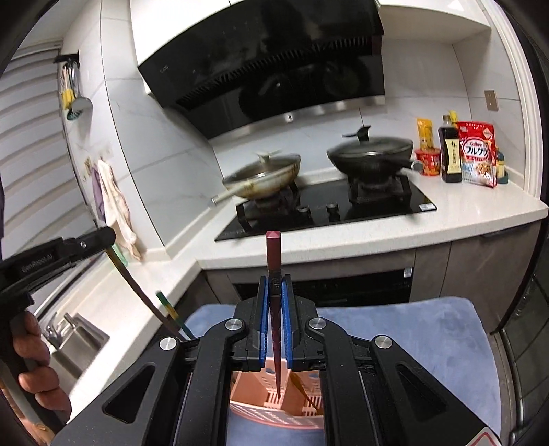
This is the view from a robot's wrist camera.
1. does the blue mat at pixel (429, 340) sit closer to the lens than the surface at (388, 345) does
no
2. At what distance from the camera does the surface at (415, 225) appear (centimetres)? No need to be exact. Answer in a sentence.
It's about 48 cm away.
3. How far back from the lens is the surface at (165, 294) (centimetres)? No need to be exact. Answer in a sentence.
I'd estimate 54 cm.
